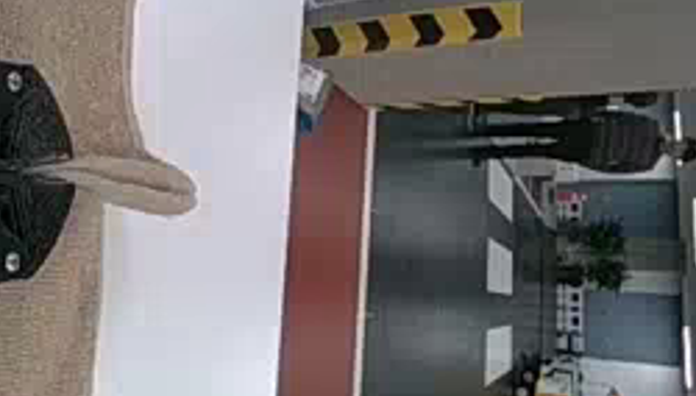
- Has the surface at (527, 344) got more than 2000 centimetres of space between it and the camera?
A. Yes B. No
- B
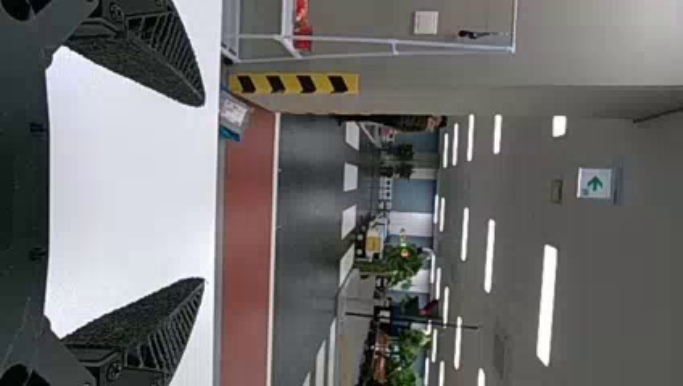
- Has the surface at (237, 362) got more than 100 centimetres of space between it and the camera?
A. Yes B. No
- A
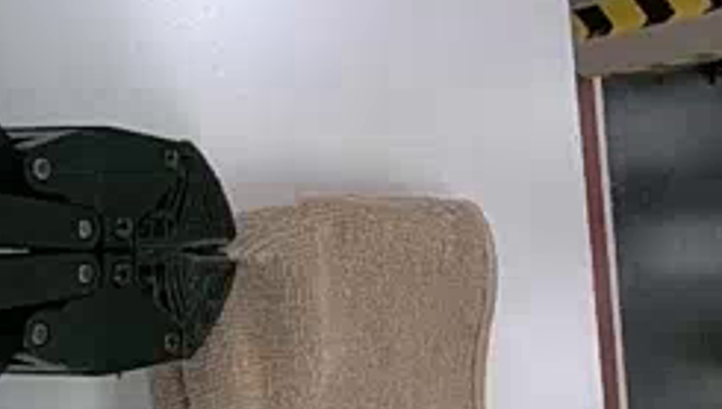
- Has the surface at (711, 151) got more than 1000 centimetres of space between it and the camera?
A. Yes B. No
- B
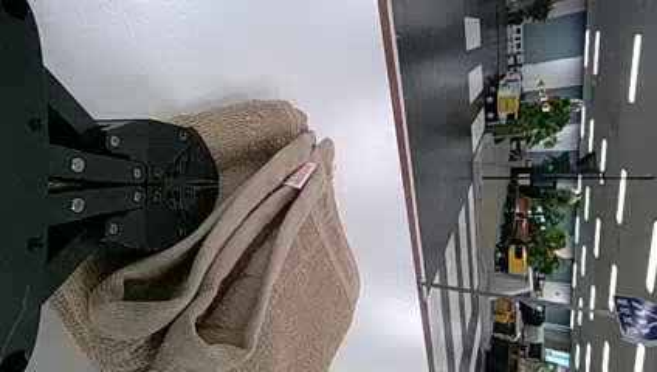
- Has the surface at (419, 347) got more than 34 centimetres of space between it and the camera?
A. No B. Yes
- B
